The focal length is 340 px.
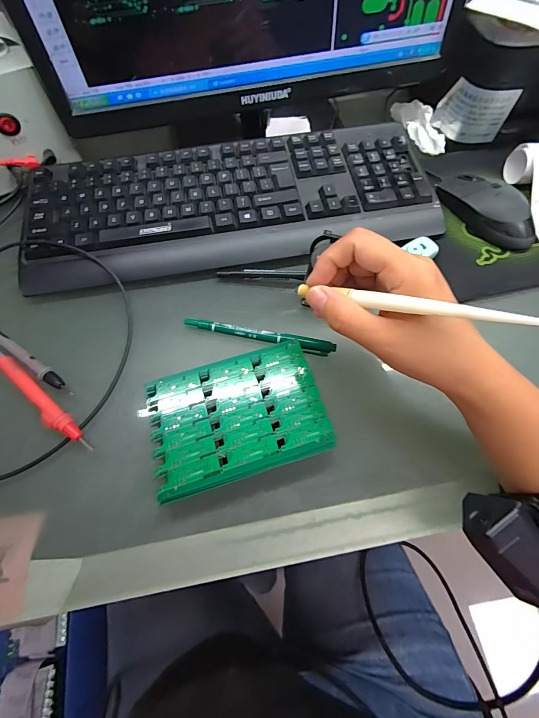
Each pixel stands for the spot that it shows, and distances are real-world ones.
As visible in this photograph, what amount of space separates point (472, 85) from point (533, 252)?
200 millimetres

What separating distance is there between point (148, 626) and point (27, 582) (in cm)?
26.4

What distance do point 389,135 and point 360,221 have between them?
0.128 metres

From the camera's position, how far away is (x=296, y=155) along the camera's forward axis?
361mm

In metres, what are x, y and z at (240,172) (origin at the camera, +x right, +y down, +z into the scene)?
(-0.032, -0.207, 0.353)

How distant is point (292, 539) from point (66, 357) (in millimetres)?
242

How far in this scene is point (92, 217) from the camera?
332 millimetres

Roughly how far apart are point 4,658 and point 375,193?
3.725 ft

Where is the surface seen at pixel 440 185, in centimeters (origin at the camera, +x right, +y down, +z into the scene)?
(19.5, -20.2, 37.6)

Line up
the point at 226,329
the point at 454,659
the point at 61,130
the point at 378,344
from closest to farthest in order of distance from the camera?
the point at 378,344 → the point at 226,329 → the point at 61,130 → the point at 454,659

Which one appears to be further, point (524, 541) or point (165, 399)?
point (165, 399)

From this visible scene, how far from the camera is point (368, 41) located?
33.4 centimetres

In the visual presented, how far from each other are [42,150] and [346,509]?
48.3 centimetres

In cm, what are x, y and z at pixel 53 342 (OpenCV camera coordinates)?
(-19.8, -1.7, 30.7)

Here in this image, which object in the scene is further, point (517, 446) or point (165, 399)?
point (165, 399)

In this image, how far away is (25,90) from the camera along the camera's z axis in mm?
311

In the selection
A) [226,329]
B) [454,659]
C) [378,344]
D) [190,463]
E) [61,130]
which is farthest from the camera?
[454,659]

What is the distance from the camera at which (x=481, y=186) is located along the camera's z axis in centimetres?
34.8

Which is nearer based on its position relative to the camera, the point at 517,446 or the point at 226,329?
the point at 517,446

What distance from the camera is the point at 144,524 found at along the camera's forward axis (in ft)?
0.850

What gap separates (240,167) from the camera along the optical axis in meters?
0.355

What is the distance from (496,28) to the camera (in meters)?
0.321

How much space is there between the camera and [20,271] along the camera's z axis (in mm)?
325
